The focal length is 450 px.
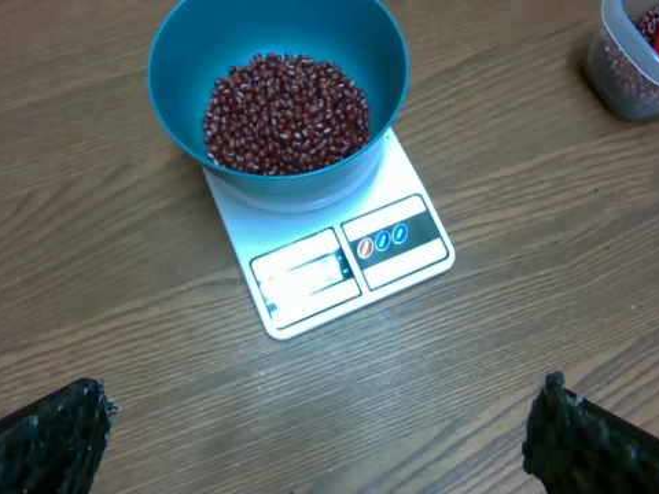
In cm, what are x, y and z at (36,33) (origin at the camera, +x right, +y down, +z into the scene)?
(-27.6, -20.1, 41.4)

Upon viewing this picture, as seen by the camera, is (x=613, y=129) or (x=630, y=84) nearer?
(x=630, y=84)

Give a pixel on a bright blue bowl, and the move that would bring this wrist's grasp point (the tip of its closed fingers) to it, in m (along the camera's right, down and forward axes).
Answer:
(176, 62), offset (-0.102, -0.160, 0.207)

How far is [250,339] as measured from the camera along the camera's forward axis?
12.87 inches

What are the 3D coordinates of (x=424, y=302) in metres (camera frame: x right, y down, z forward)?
(0.072, 0.042, 0.339)

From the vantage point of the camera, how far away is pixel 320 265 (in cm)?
32.7

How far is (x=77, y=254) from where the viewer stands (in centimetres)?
34.4

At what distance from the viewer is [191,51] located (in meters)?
0.312

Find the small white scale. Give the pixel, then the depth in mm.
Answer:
(352, 261), 329 mm

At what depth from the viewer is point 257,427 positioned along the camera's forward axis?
12.12 inches

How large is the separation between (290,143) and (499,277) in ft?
0.623

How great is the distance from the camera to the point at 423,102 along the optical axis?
0.399m

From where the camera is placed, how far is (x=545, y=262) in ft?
1.156

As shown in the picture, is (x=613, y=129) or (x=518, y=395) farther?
(x=613, y=129)

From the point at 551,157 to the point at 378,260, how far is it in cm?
18.5

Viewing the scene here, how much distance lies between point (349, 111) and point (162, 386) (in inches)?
9.51

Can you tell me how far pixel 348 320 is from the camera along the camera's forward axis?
33.3 cm

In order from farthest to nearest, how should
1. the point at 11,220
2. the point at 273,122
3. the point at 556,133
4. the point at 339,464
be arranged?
the point at 556,133, the point at 11,220, the point at 273,122, the point at 339,464

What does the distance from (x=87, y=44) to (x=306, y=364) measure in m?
0.356
